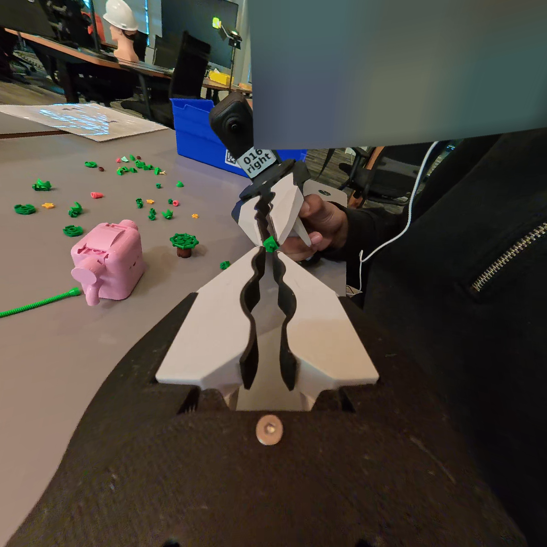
Does point (17,325) appear closer to the camera than point (480,495) in this picture? Write 1 for yes and 0 for no.
0
Looking at this photo, is point (118,237) farther from the camera than point (42,58)? Write 1 for yes and 0 for no.
0
I need to know: is point (103,246) nearer the camera than point (4,146) is? Write 1 for yes and 0 for no.
1
what depth is point (109,308) at
Answer in mm.
192 mm
